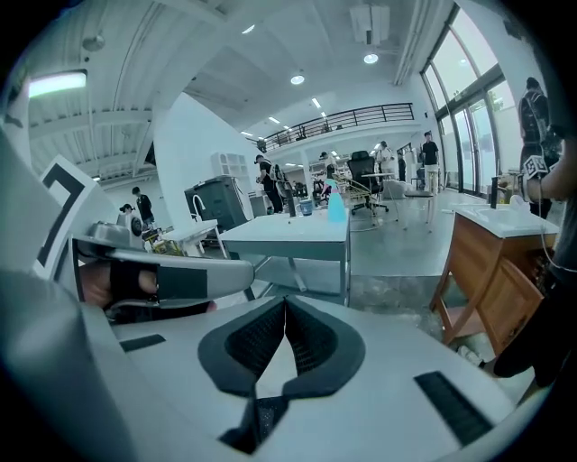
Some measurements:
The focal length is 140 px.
### Is the point at column 404, row 281 farther from the camera than the point at column 207, row 140, or is it the other way around? Answer in a sentence.
Comparing the point at column 207, row 140 and the point at column 404, row 281, the more distant object is the point at column 207, row 140.

### Say how far the point at column 357, row 239 is from the point at column 368, row 211. (Unit: m) Answer in a sentence.
In the real scene, the point at column 357, row 239 and the point at column 368, row 211 are separated by 1.21 meters, point to point.

### camera to the point at column 225, row 284 distance pls
(Unit: m) Answer in a sentence.
In this image, the depth of the point at column 225, row 284 is roughly 0.09 meters.

